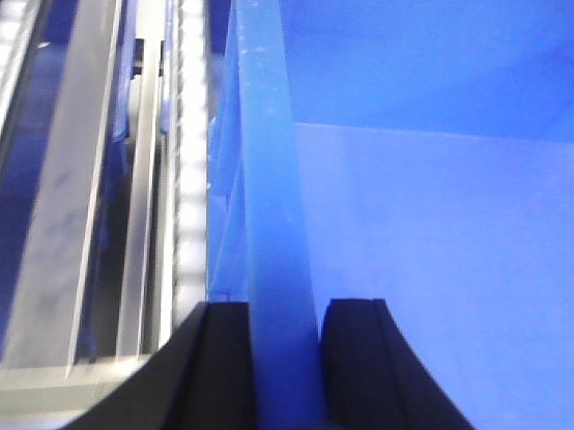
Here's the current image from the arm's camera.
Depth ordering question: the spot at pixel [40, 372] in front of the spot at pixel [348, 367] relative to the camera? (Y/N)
N

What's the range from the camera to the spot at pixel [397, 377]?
8.4 centimetres

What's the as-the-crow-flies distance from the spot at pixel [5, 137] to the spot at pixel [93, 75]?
8.6 centimetres

